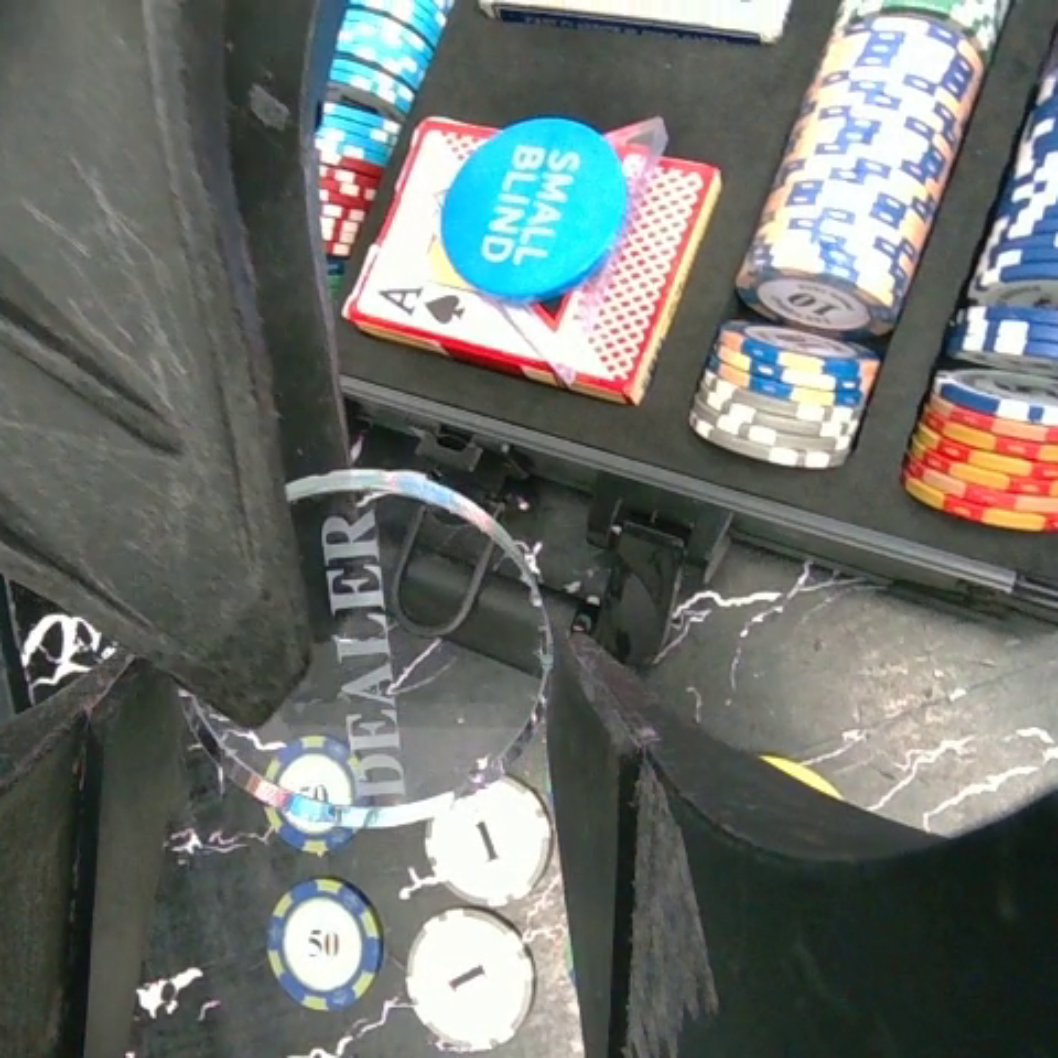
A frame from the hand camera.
The photo places the black case @ 514,71 at a depth of 28.6 centimetres.
The distance separating the blue button @ 534,210 and the black case @ 514,71 is roughly 6.8 centimetres.
The blue button measures 4.9 centimetres across.
The distance between the camera and the blue button comes out to 24.7 centimetres.
